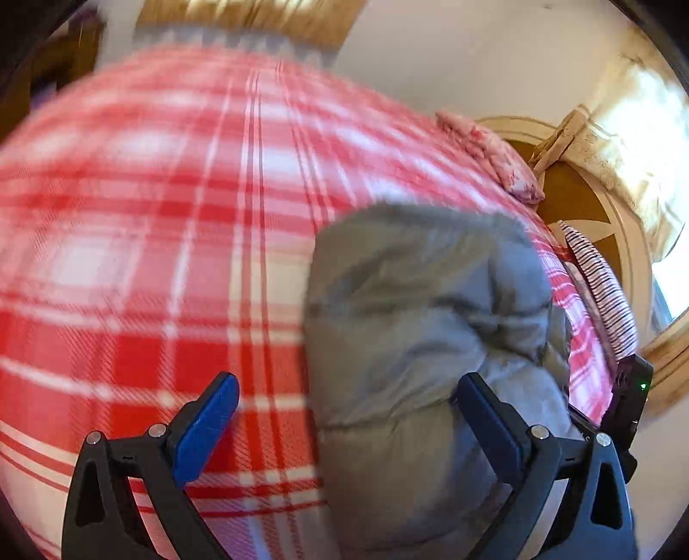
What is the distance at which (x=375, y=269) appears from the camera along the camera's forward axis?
147mm

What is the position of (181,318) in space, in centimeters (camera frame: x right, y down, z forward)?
(-9.9, 1.3, 13.5)

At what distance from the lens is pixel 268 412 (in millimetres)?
131

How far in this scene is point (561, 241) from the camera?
85.8cm

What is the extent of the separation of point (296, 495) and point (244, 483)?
0.095 feet

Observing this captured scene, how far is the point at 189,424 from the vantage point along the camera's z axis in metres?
0.069

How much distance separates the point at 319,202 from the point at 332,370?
18.6cm

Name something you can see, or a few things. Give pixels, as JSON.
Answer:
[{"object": "jacket", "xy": [422, 310]}, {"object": "wooden headboard", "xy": [573, 203]}]

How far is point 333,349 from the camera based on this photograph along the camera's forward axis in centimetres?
12.7

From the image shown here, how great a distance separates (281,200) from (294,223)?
3.3cm

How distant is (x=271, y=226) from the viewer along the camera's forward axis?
208 millimetres

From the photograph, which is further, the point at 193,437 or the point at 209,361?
the point at 209,361

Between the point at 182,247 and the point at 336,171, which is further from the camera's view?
the point at 336,171

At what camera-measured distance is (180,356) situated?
0.124 m

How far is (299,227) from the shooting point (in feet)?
0.730

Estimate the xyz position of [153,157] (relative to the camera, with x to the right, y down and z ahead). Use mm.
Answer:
(-196, -141, 186)

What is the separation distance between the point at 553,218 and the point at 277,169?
1.409 metres

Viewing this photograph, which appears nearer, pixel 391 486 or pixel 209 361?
pixel 391 486
